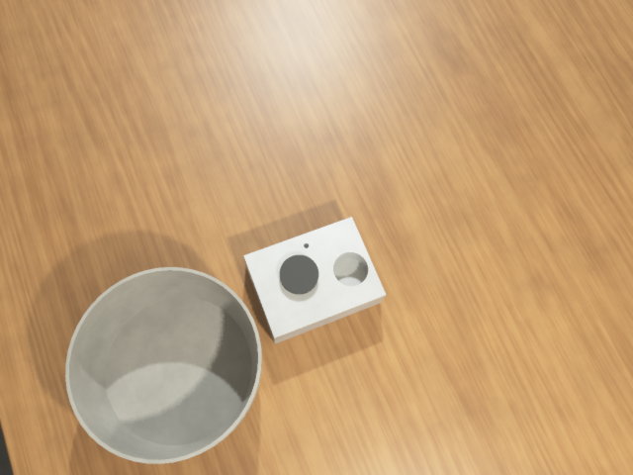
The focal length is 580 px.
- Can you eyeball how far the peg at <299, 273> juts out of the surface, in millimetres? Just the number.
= 8
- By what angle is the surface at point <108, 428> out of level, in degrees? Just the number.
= 82
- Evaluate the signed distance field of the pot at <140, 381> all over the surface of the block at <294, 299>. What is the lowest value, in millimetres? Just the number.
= 16
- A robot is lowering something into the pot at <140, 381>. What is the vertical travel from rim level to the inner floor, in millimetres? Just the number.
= 80
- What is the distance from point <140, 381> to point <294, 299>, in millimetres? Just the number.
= 192
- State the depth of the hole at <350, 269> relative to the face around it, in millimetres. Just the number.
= 23
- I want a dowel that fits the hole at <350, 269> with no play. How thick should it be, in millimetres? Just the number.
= 40
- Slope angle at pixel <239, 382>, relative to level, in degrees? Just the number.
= 0
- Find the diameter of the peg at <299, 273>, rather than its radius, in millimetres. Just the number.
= 43
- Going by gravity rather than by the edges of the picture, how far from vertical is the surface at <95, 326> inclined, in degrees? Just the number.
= 5
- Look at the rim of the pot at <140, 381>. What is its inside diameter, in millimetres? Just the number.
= 182
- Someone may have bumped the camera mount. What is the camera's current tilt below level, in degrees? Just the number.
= 71
